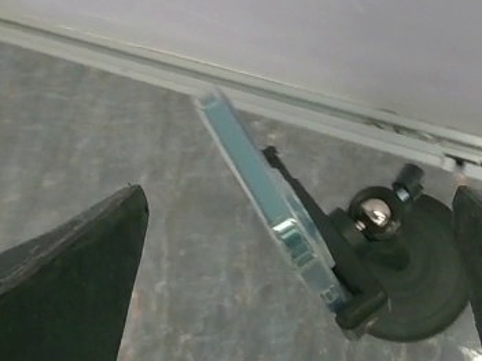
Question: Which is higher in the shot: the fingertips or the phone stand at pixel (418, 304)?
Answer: the fingertips

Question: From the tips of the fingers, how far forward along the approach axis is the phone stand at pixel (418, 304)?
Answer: 6.9 cm

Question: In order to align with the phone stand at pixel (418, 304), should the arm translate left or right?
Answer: right

